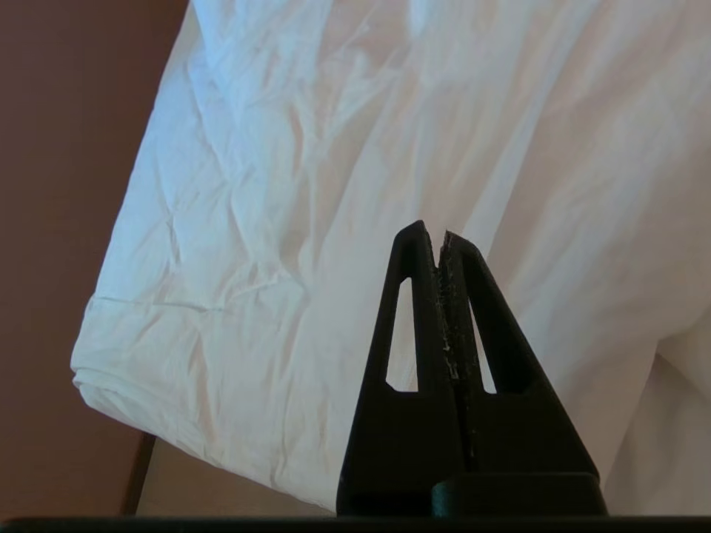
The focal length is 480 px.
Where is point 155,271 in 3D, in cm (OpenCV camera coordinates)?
(-25.9, 0.6, 65.5)

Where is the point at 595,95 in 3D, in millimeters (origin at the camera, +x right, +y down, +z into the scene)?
(83, -59, 160)

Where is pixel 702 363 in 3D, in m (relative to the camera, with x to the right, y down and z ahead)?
(0.119, 0.034, 0.154)

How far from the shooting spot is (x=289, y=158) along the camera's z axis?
0.375 meters

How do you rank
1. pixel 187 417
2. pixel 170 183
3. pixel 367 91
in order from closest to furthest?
pixel 367 91 < pixel 187 417 < pixel 170 183

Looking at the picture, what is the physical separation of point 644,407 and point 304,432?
0.293 m

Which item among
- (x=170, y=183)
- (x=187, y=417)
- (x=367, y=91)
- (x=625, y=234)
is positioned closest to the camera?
(x=625, y=234)

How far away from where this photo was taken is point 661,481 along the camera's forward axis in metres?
0.155

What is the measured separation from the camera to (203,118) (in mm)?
727

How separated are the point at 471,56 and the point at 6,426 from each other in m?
1.578

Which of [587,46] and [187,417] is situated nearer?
[587,46]

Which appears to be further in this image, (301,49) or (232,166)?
(232,166)

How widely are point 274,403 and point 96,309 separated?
42.2 centimetres

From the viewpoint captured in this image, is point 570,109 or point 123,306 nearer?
point 570,109

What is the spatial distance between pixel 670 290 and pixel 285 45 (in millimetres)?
419

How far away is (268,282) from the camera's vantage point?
491mm

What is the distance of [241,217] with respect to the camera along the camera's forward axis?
0.563m

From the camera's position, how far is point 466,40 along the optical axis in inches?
9.09

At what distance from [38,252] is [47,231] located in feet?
0.211

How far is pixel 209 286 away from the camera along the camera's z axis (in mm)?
558

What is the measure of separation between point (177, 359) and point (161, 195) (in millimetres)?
289

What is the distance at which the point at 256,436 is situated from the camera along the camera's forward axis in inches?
17.47

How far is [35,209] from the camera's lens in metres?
1.422
